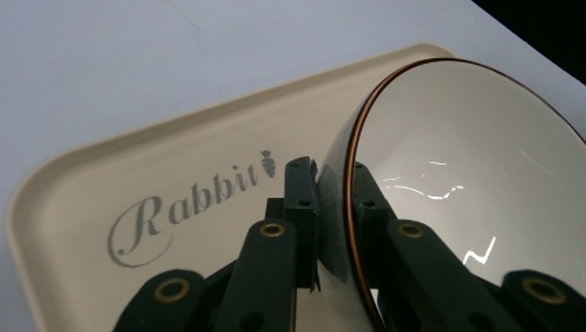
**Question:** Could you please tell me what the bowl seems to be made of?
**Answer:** Glazed ceramic, it seems

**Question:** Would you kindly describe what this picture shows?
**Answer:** A dark gripper is holding the rim of a white bowl with a brown edge, over a cream tray printed with the word "Rabbit" on a pale surface.

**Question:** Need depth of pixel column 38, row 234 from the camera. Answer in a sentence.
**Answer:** In this image, the depth of pixel column 38, row 234 is roughly 13.5 centimetres.

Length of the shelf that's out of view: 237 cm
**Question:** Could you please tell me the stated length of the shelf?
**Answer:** 237 cm

